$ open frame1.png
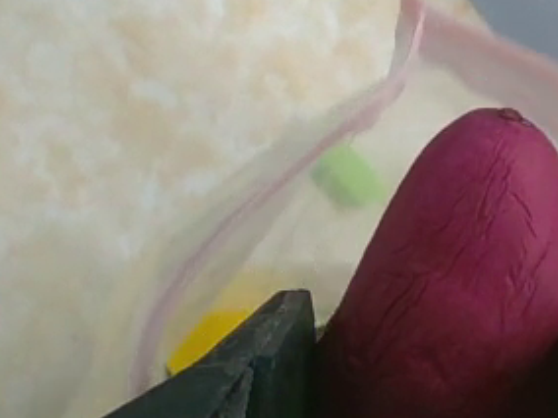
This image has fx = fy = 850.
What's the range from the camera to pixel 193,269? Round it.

It's roughly 0.46 m from the lens.

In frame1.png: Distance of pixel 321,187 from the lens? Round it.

Close to 0.52 m.

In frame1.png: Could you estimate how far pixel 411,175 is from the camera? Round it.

Its depth is about 0.13 m.

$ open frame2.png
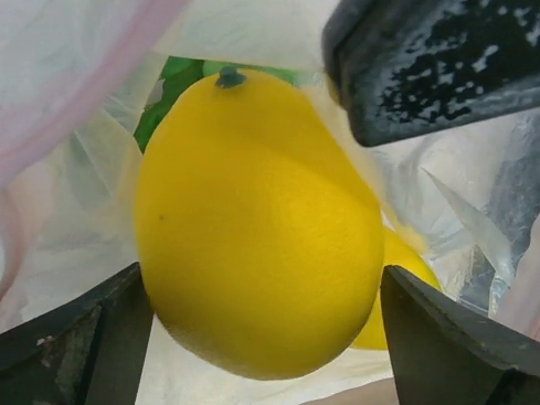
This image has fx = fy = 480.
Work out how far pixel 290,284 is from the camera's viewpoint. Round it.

Roughly 0.11 m from the viewpoint.

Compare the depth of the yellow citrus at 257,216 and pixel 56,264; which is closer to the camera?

The yellow citrus at 257,216 sits closer.

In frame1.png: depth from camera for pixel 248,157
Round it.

Roughly 0.51 m from the viewpoint.

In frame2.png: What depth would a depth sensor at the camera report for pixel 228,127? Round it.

Somewhere near 0.11 m.

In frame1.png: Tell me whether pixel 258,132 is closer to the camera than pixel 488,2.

yes

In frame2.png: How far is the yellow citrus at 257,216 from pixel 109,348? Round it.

Straight line: 0.05 m.

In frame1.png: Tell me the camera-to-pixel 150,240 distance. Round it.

The depth is 0.45 m.

